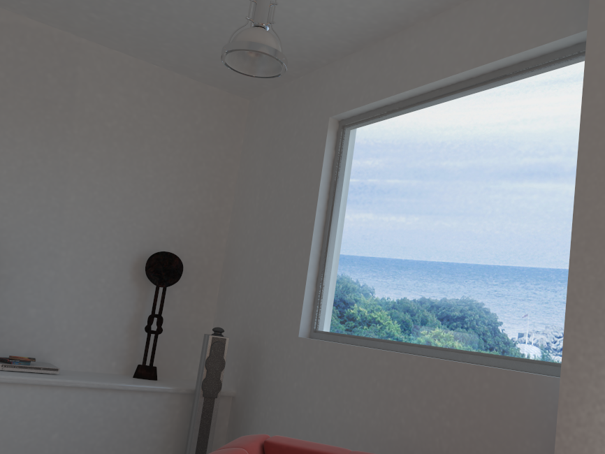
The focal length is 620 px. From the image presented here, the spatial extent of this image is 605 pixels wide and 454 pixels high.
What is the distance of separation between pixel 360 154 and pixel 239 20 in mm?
1368

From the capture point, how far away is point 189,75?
19.7ft

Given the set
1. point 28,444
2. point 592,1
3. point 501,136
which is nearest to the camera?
point 592,1

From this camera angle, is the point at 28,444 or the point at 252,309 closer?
the point at 28,444

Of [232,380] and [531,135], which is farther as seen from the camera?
[232,380]

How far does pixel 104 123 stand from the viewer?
5.58m

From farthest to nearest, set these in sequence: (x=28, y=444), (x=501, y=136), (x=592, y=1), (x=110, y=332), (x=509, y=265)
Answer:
1. (x=110, y=332)
2. (x=28, y=444)
3. (x=501, y=136)
4. (x=509, y=265)
5. (x=592, y=1)

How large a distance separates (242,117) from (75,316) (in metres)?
2.53

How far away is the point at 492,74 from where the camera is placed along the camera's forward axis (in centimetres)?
385

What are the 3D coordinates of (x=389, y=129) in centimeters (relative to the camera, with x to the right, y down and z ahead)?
(65, -73, 463)

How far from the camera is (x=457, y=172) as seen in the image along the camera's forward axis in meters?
3.96

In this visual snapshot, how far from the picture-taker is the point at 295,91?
566 centimetres

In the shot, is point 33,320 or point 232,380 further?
point 232,380

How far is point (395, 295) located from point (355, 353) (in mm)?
477

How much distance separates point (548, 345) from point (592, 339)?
21.3 inches

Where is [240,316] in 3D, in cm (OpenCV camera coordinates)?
(-56, 81, 564)

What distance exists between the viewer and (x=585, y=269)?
8.96 feet

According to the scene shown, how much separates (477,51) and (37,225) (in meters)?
3.73

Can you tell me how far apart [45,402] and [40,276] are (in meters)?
1.10

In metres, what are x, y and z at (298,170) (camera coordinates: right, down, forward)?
(-0.03, -0.49, 5.33)

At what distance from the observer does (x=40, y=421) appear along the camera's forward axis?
4.58m

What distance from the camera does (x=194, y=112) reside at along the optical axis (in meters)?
6.07

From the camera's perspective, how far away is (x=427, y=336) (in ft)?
12.7
